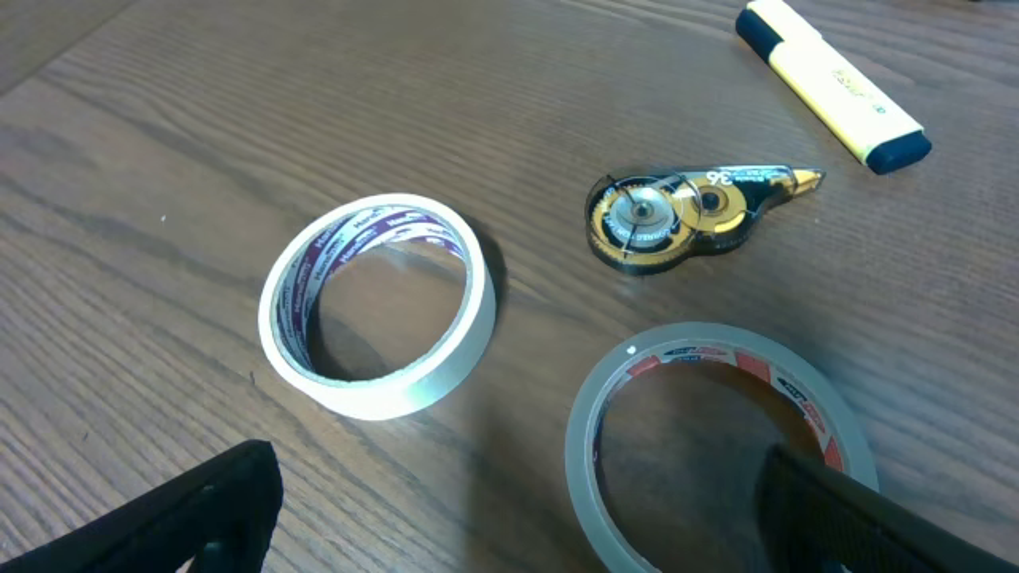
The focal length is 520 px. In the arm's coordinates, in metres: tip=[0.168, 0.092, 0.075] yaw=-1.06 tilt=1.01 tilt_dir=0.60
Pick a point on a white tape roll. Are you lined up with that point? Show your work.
White tape roll: pixel (394, 217)
Where the gripper would land if lowered straight down: (546, 526)
Error right in the image: about -0.062 m
Error up in the image: about 0.122 m
Image right, in the arm's axes = (cos(yaw), sin(yaw)) = (cos(-1.06), sin(-1.06)) = (0.489, -0.872)
Image up, in the arm's axes = (-sin(yaw), cos(yaw)) = (0.872, 0.489)
Move = error right * image right + error up * image up = -0.062 * (0.489, -0.872) + 0.122 * (0.872, 0.489) = (0.076, 0.114) m
Goal = tip + move = (0.168, 0.092) + (0.076, 0.114) = (0.244, 0.206) m
Distance to move = sqrt(0.076^2 + 0.114^2) = 0.137 m
Lined up (within 0.02 m)? 0.137 >= 0.02, so no
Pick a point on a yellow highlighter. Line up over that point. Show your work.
Yellow highlighter: pixel (876, 128)
Where the gripper would land if lowered straight down: (546, 526)
Error right in the image: about 0.144 m
Error up in the image: about 0.149 m
Image right, in the arm's axes = (cos(yaw), sin(yaw)) = (cos(-1.06), sin(-1.06)) = (0.489, -0.872)
Image up, in the arm's axes = (-sin(yaw), cos(yaw)) = (0.872, 0.489)
Move = error right * image right + error up * image up = 0.144 * (0.489, -0.872) + 0.149 * (0.872, 0.489) = (0.200, -0.053) m
Goal = tip + move = (0.168, 0.092) + (0.200, -0.053) = (0.368, 0.039) m
Distance to move = sqrt(0.200^2 + (-0.053)^2) = 0.207 m
Lined up already (within 0.02 m)? 0.207 >= 0.02, so no
